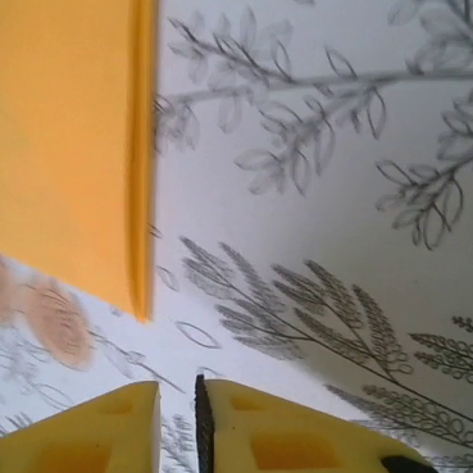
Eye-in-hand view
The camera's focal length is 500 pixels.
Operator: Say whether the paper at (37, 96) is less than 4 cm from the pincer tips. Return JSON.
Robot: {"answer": false}
